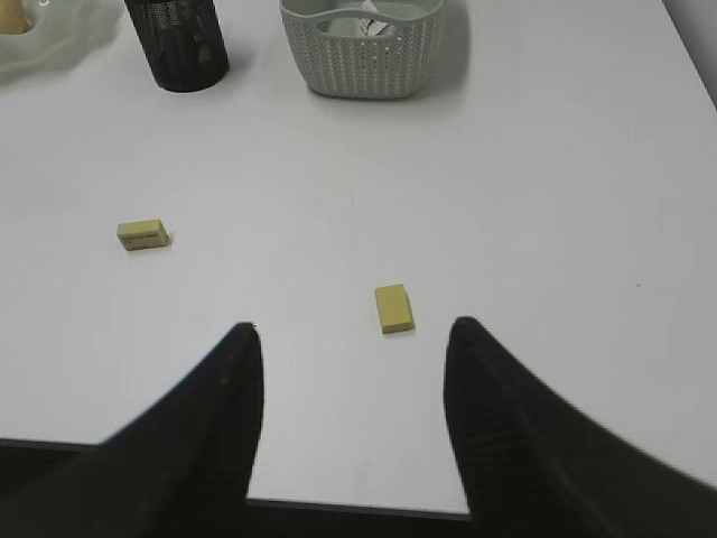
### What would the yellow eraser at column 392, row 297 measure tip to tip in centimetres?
The estimated length of the yellow eraser at column 392, row 297 is 3.2 cm.

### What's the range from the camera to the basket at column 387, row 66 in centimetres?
In this image, the depth of the basket at column 387, row 66 is roughly 48.9 cm.

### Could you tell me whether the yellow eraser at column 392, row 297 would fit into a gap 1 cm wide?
No

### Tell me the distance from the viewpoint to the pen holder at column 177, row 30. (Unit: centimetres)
The pen holder at column 177, row 30 lies at roughly 50.8 cm from the camera.

